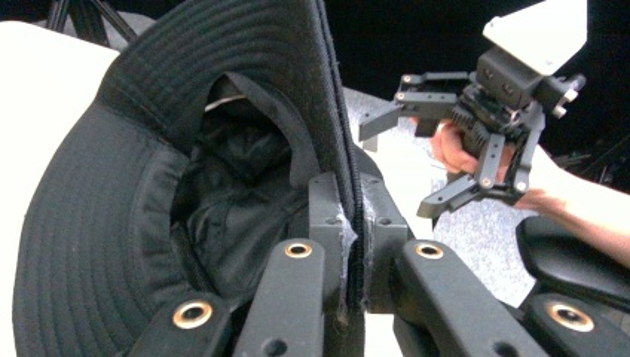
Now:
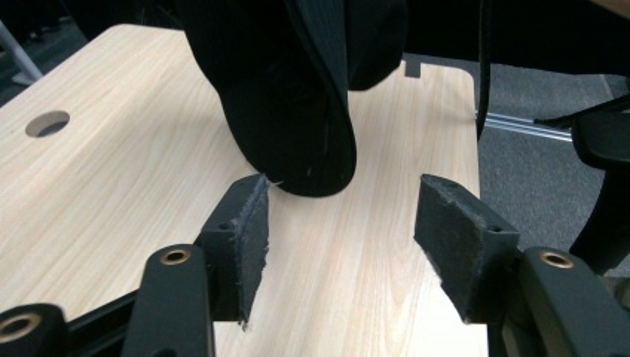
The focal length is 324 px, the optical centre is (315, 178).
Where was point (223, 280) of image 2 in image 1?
on the gripper
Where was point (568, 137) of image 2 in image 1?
hidden
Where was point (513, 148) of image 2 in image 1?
hidden
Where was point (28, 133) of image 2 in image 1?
out of view
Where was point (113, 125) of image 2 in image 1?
out of view
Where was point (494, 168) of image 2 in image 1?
hidden
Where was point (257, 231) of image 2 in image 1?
on the gripper
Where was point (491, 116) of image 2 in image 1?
hidden
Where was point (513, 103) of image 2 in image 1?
hidden
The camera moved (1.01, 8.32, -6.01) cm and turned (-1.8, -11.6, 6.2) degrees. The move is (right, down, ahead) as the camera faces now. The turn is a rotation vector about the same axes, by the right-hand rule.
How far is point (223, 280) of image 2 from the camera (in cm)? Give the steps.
Match in image 1: it moves with the camera, so can't triangulate
Depth by eye ≈ 7.5 cm
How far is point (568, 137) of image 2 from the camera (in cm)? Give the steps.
Match in image 1: hidden, so can't triangulate
Depth by eye ≈ 133.6 cm
